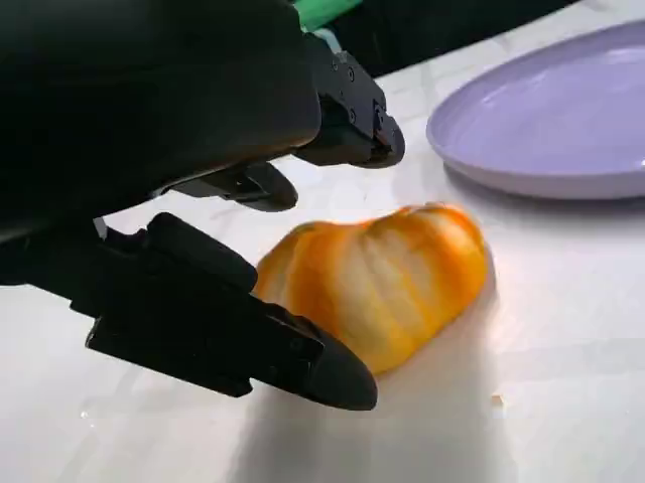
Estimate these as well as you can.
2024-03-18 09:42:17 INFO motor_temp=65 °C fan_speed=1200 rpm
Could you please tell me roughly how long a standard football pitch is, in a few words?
About 105 metres
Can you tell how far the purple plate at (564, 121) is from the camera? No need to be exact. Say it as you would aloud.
two hundred forty-eight millimetres
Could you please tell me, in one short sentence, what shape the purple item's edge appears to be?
Its edge appears to be rounded.
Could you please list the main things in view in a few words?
Black gripper, orange-and-cream bread-like item, purple plate, white surface
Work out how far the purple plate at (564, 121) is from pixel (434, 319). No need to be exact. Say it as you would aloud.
one hundred eighty-four millimetres
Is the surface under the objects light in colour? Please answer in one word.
Yes
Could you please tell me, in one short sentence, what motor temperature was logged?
The logged motor temperature was 65 °C.
